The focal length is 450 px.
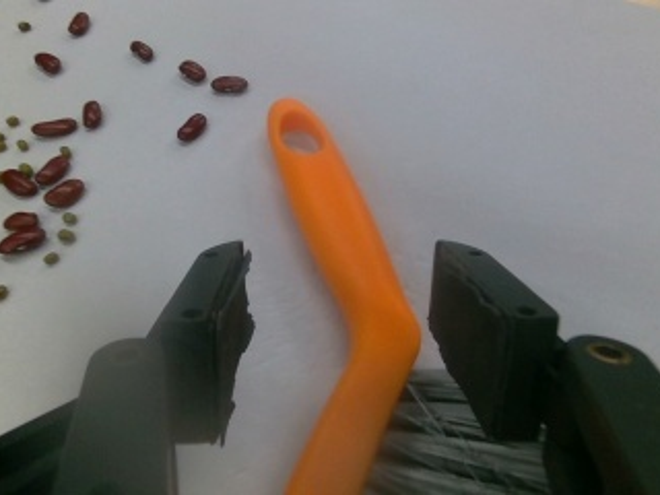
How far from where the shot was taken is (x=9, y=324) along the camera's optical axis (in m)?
0.134

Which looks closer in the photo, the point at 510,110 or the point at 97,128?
the point at 97,128

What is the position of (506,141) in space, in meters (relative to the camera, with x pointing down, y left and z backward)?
(-0.044, -0.073, -0.192)

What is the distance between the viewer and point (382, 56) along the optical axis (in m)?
0.219

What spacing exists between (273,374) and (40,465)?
7.6cm

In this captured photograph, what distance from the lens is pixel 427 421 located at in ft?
0.313

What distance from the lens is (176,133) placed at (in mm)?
184

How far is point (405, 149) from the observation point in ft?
0.610

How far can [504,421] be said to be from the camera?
0.234 feet

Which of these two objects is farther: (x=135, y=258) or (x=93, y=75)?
(x=93, y=75)

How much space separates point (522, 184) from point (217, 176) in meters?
0.119

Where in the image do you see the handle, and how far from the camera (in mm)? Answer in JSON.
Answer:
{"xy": [349, 258], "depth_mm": 141}

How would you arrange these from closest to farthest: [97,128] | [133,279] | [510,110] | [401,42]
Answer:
[133,279], [97,128], [510,110], [401,42]

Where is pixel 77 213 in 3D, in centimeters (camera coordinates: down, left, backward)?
(-1.3, 9.3, -15.8)

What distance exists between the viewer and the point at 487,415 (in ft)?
0.240

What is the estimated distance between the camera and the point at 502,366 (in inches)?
2.73

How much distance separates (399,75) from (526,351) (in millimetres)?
173
